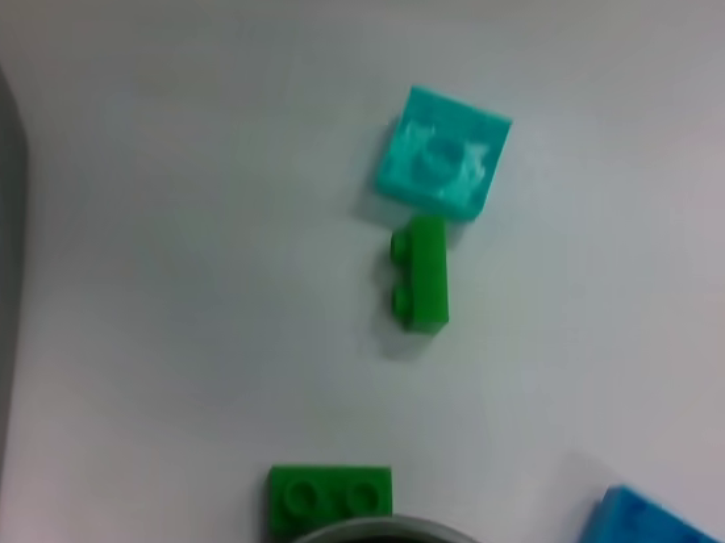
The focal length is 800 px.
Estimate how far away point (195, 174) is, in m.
0.235
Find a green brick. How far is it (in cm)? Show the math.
Position in the image: (311, 496)
Edge pixels: (269, 503), (391, 503)
Size in pixels = 391 - 269 = 122 px
Real size ≈ 3.1 cm
Distance from the camera = focal length · real size / size in pixels = 800 · 3.1 / 122 = 20.3 cm
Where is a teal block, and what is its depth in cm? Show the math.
Position in the image: (445, 147)
Edge pixels: (423, 209), (461, 104)
Size in pixels = √((461 - 423)² + (209 - 104)²) = 112 px
Real size ≈ 3.3 cm
Distance from the camera = focal length · real size / size in pixels = 800 · 3.3 / 112 = 23.6 cm
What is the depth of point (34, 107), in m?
0.238
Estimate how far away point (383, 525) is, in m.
0.193
